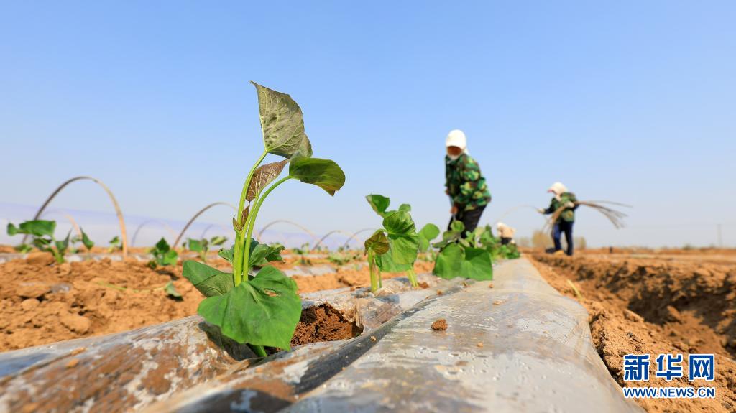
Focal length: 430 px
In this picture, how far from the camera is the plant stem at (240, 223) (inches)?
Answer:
The camera's distance to the plant stem at (240, 223) comes out to 16.2in.
